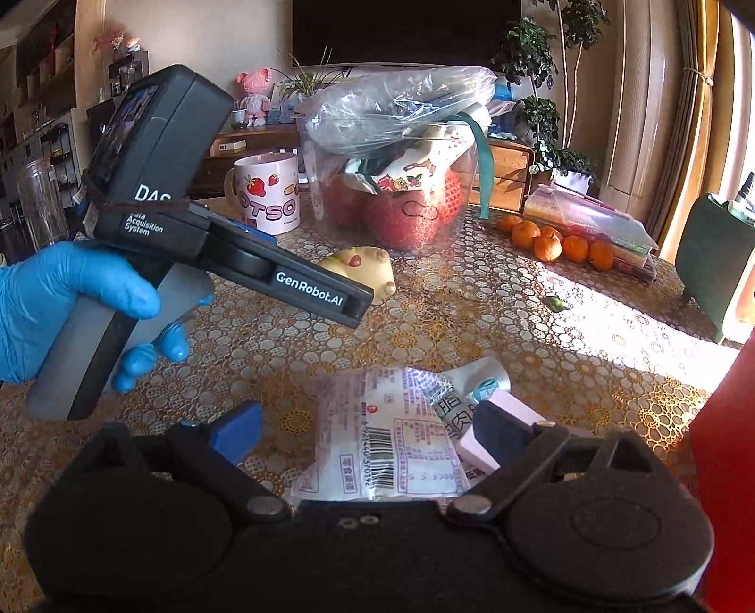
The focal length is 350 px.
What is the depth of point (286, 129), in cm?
162.6
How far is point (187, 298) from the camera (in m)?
0.161
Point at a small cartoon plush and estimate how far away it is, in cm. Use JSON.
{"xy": [363, 264], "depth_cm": 27.1}
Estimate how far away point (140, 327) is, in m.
0.148
